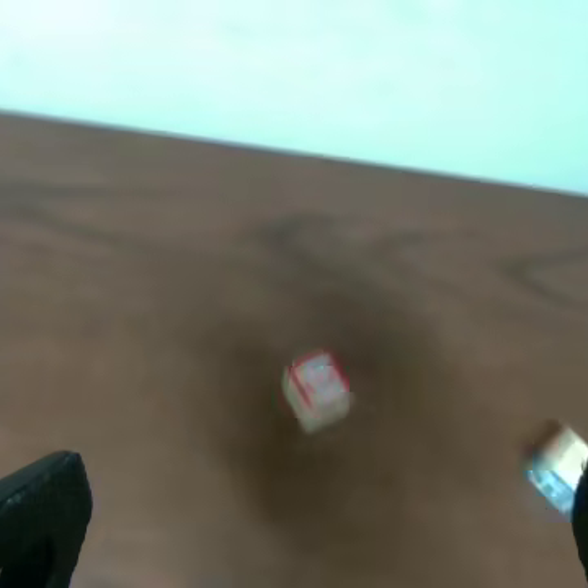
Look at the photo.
Q1. Could you estimate how far the cube at column 317, row 394 is from the fingertips of the gripper?
A1. 23.1 cm.

